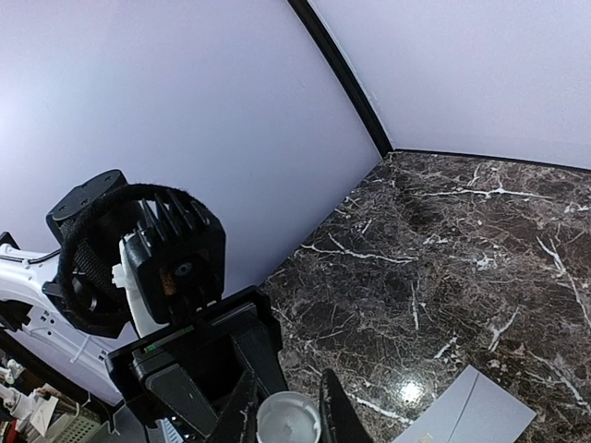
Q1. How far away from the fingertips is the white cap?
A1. 2.7 cm

